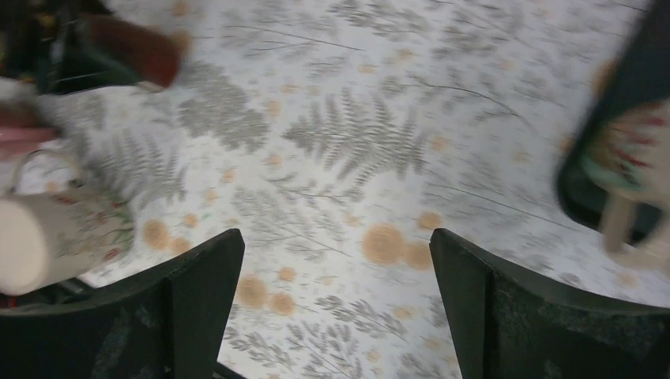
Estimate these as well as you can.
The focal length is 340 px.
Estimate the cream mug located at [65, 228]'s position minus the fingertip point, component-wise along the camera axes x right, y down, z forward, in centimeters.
[-28.6, 1.9, 20.7]

